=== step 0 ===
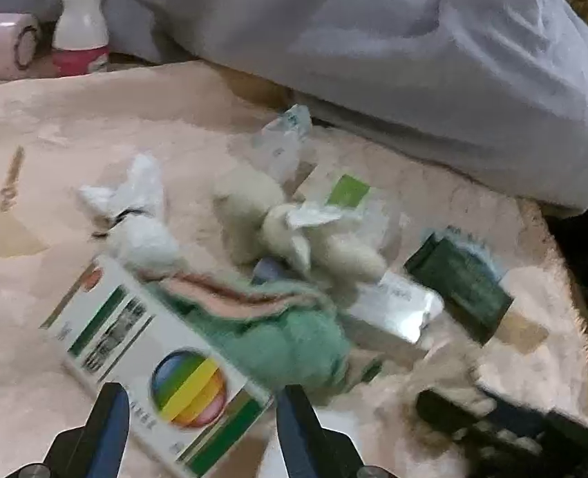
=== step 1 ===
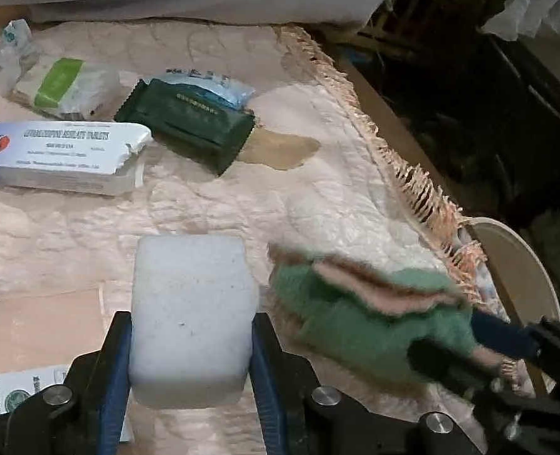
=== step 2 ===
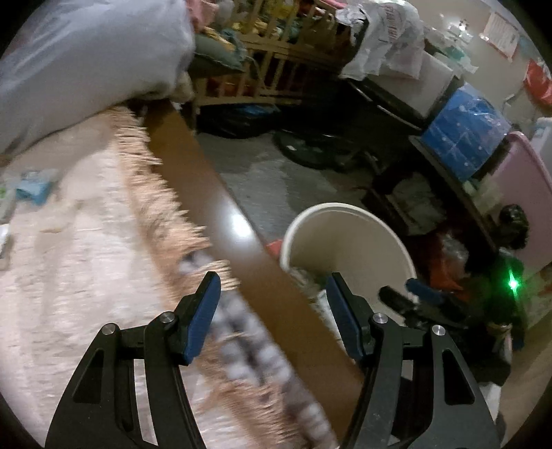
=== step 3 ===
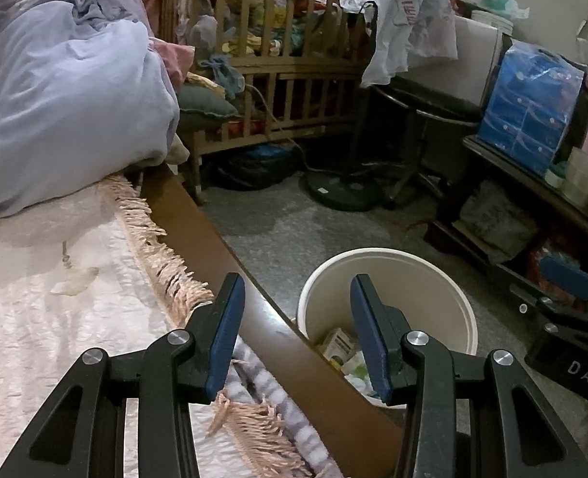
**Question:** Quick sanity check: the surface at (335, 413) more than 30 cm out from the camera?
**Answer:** No

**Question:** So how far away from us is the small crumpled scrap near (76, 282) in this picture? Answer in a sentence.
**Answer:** The camera is separated from the small crumpled scrap near (76, 282) by 25.5 cm.

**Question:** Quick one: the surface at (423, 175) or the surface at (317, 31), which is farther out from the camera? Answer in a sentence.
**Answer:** Of the surface at (317, 31) and the surface at (423, 175), the more remote from the camera is the surface at (423, 175).

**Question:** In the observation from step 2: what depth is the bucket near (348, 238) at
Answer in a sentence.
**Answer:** Looking through the camera, the bucket near (348, 238) is about 42.6 cm away.

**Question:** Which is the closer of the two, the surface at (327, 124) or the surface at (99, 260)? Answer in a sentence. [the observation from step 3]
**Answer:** Between the surface at (327, 124) and the surface at (99, 260), the one closer to the camera is the surface at (99, 260).

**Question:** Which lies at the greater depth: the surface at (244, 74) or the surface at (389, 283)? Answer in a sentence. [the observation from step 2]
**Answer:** Looking at the surface at (244, 74) and the surface at (389, 283), the one further back is the surface at (244, 74).

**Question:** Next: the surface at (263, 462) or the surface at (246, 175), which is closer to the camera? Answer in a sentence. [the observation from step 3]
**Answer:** Between the surface at (263, 462) and the surface at (246, 175), the one closer to the camera is the surface at (263, 462).

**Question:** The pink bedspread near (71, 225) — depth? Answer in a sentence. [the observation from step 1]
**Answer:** Along the camera's viewing axis, the pink bedspread near (71, 225) is 20.5 cm out.

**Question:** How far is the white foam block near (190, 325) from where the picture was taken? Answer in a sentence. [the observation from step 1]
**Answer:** The scene depth at the white foam block near (190, 325) is 10.9 cm.

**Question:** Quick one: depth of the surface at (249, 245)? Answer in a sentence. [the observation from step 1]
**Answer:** Along the camera's viewing axis, the surface at (249, 245) is 23.2 cm out.

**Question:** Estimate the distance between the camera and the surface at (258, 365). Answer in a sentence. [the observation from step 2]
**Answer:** The surface at (258, 365) has a depth from the camera of 11.3 cm.

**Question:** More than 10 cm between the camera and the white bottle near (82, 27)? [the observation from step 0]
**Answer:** Yes

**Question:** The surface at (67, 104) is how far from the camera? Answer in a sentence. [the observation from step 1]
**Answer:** From the look of it, the surface at (67, 104) is 23.6 cm from the camera.

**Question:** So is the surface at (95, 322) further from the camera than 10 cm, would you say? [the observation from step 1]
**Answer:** Yes

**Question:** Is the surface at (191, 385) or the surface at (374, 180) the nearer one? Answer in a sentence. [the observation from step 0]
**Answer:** Looking at the surface at (191, 385) and the surface at (374, 180), the camera sits closer to the surface at (191, 385).

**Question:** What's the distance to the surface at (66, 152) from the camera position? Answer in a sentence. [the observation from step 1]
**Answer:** Along the camera's viewing axis, the surface at (66, 152) is 20.9 cm out.

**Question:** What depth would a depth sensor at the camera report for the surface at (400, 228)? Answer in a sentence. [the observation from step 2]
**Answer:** From where the picture was taken, the surface at (400, 228) is about 85.5 cm away.

